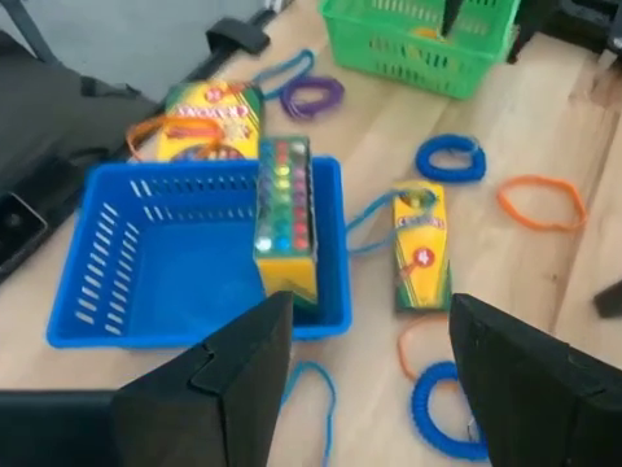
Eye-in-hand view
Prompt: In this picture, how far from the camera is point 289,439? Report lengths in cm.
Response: 23.9 cm.

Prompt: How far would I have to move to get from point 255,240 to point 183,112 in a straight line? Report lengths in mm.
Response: 184 mm.

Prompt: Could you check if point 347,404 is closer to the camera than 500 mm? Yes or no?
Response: Yes.

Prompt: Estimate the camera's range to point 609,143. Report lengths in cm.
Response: 33.7 cm.

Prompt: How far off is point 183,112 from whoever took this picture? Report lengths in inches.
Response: 13.0 in.

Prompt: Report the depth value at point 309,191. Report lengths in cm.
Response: 20.3 cm.

